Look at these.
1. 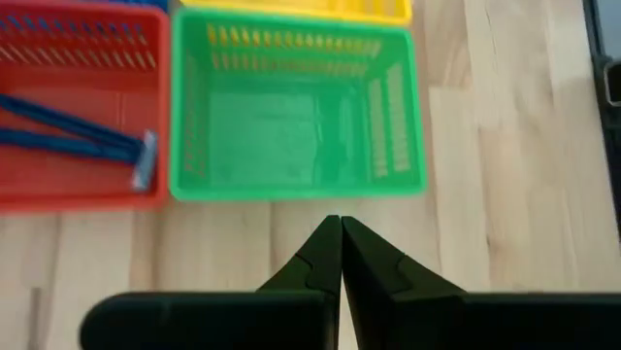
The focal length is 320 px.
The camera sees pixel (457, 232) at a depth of two hundred fifty-eight millimetres.
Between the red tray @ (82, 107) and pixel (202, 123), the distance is eighty millimetres.
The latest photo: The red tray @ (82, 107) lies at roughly two hundred eight millimetres from the camera.
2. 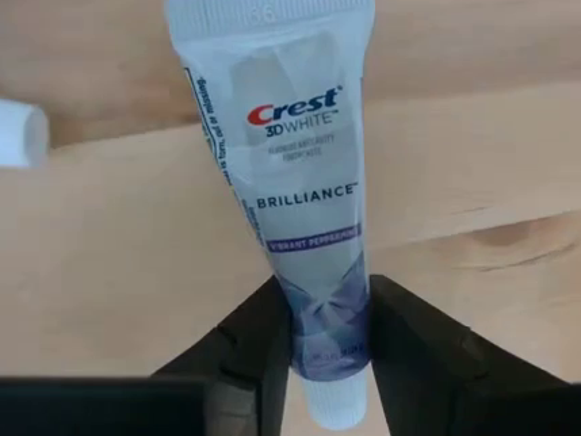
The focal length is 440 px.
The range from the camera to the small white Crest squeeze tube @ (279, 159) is seventy-six millimetres.
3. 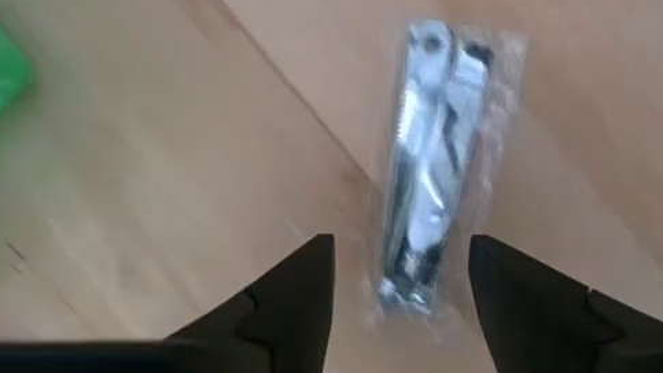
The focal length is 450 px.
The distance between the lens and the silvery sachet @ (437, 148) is one hundred nineteen millimetres.
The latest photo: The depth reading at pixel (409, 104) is one hundred twenty-one millimetres.
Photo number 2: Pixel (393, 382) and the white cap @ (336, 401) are twenty-seven millimetres apart.
